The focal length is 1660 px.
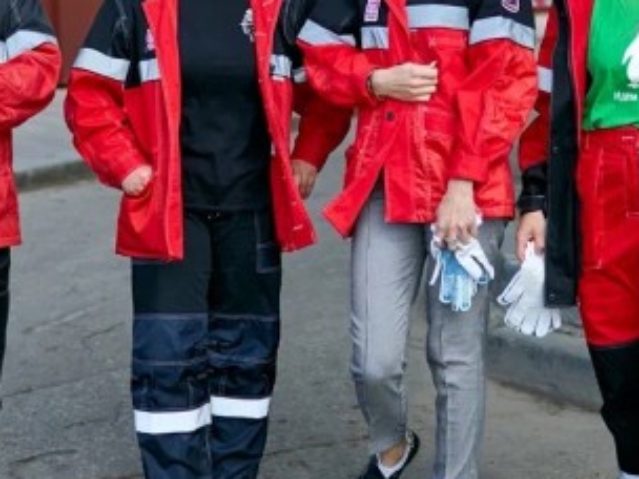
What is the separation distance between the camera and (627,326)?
444 centimetres

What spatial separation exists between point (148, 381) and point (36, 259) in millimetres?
5166

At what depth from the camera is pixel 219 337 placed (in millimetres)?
4810

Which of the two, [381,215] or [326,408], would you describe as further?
[326,408]

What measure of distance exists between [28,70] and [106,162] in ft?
1.23

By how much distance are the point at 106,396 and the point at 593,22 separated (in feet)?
9.33

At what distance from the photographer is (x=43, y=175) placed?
13.1 m

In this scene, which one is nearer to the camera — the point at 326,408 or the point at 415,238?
the point at 415,238

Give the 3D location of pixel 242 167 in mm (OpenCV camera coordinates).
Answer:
(-215, -204, 4653)

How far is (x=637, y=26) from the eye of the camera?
431cm

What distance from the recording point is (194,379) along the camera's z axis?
186 inches

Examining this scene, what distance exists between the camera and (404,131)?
452cm

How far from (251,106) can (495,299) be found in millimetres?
2951

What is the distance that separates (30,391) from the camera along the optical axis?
653 cm

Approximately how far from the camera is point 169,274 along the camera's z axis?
4.64m

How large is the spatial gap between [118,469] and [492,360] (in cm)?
184

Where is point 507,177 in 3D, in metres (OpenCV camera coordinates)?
(0.53, -0.17, 4.66)

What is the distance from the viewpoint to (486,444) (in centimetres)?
577

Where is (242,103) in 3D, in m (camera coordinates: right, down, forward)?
(-0.22, -0.38, 4.65)

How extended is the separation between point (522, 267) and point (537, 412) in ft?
5.70

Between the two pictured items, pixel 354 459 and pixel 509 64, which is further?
pixel 354 459
